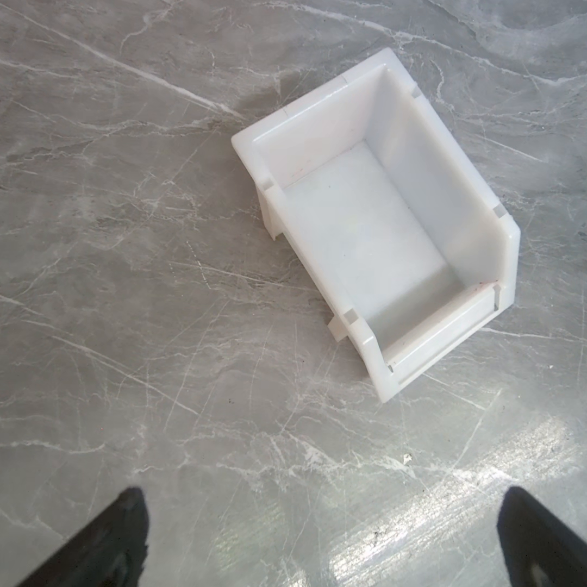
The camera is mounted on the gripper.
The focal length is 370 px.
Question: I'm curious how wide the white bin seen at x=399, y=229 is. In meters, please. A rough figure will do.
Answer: 0.12 m

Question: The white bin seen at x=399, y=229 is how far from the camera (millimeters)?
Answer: 301 mm

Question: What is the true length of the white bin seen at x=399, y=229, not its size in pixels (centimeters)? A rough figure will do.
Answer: 19 cm

